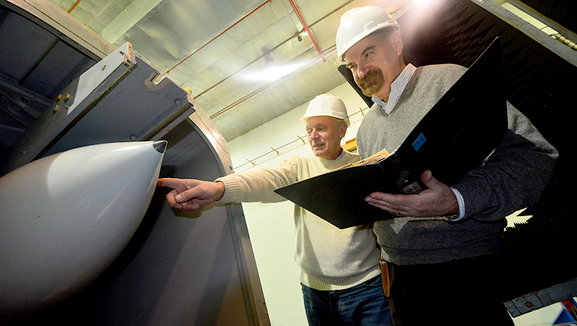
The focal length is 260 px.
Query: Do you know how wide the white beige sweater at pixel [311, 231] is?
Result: About 0.596 m.
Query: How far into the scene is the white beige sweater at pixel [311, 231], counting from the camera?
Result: About 1.101 m.
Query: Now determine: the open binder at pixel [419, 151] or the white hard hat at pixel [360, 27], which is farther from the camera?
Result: The white hard hat.
